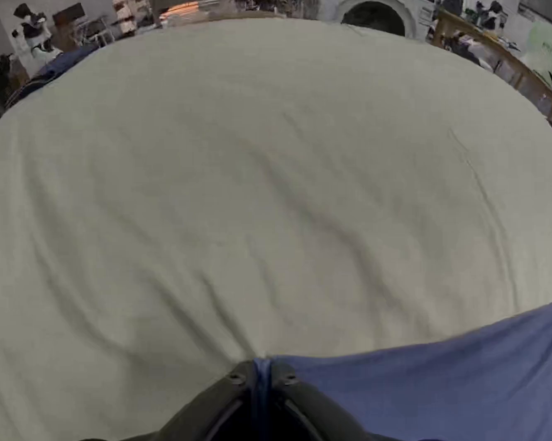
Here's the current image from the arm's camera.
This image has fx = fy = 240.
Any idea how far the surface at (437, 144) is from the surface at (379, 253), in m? About 0.161 metres, straight-line.
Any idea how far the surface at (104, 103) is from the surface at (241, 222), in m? About 0.264 metres, straight-line.
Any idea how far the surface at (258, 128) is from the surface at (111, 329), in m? About 0.182 metres, straight-line.
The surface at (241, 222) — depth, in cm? 14.0 centimetres or so.
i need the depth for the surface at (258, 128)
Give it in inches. 7.5 inches, roughly.
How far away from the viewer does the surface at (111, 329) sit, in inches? 4.0 inches from the camera.
